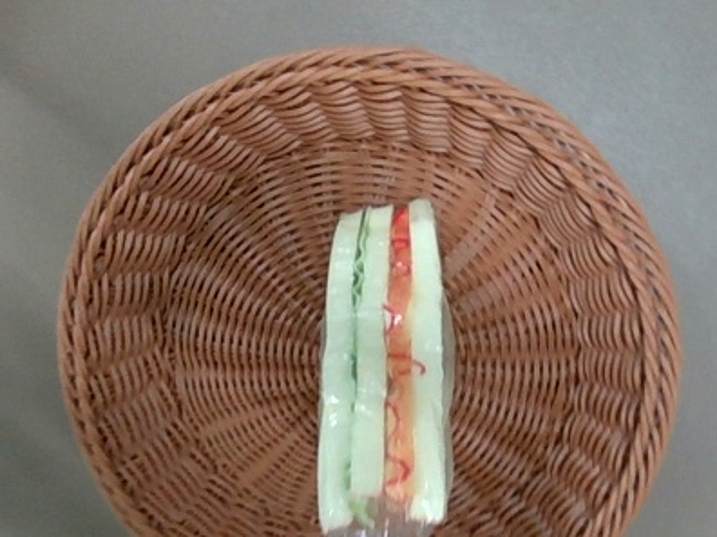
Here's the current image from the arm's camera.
Prompt: Kindly provide the distance between the sandwich at 384,380 and point 583,420.
Response: 4.9 inches

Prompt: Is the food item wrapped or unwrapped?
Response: Wrapped in clear plastic

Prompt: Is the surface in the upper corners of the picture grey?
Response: Yes, the surface there is grey.

Prompt: Point 473,396 is how far from the camera?
Response: 13.9 inches

Prompt: Of the two, point 363,499 and point 328,216, which one is farther back?
Response: Point 328,216

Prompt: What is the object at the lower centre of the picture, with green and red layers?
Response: A sandwich

Prompt: farther from camera: the basket at 156,342 or the sandwich at 384,380?
Response: The basket

